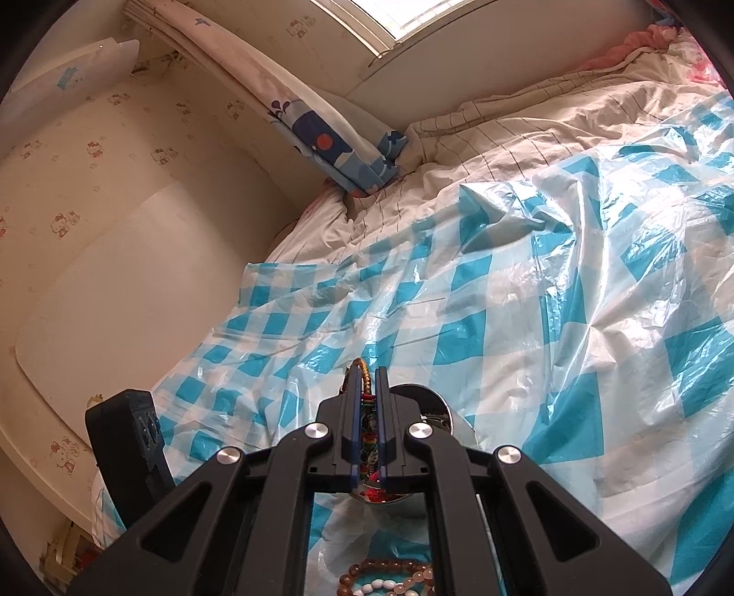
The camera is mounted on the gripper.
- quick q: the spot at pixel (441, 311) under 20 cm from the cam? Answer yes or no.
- No
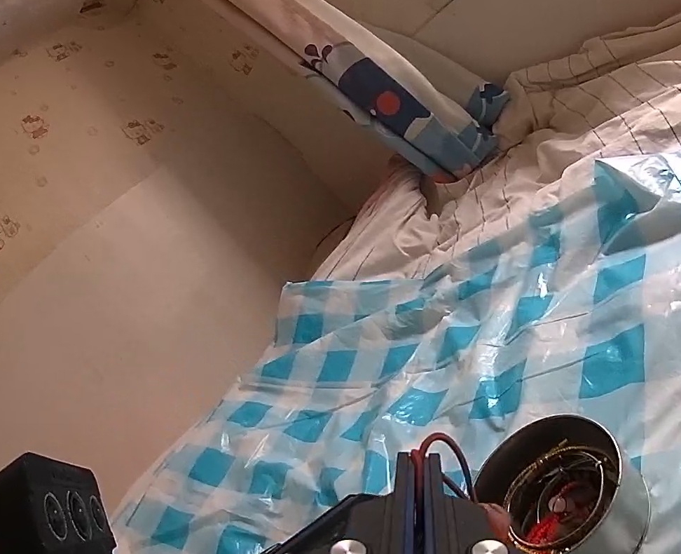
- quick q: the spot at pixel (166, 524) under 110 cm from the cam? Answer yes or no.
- Yes
